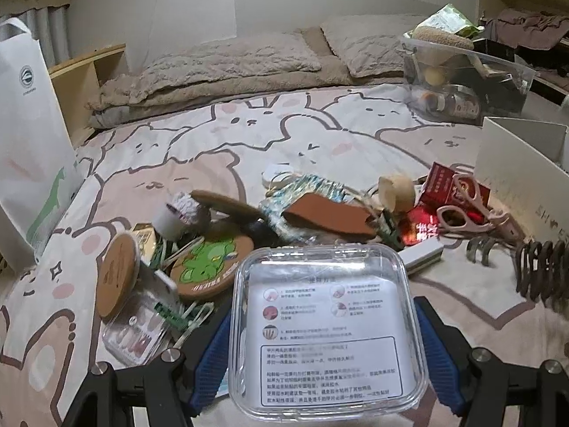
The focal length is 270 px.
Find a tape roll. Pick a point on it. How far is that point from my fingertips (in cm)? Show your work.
Where the fingertips would meet: at (323, 301), depth ≈ 13.1 cm
Tape roll: at (395, 189), depth ≈ 29.3 cm
Forward = object depth - fingertip depth = 29.3 - 13.1 = 16.2 cm
Right of the fingertips ≈ 8.1 cm
Down from the fingertips ≈ -8.0 cm
Distance = √(forward² + right² + down²) = √(16.2² + 8.1² + (-8.0)²) = 19.8 cm
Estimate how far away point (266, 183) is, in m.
0.40
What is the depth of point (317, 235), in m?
0.27
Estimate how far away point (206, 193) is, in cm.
26.4
